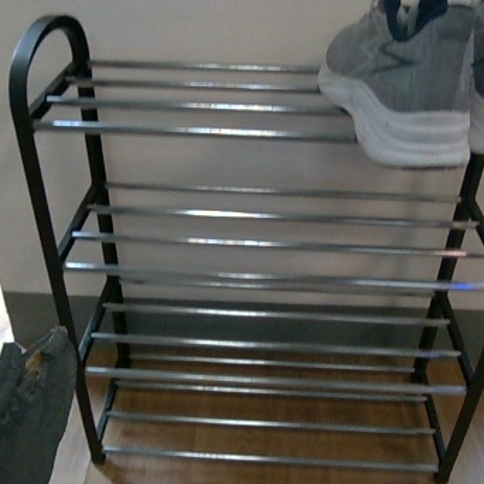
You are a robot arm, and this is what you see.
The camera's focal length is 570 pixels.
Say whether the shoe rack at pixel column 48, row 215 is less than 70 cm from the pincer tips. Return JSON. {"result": true}
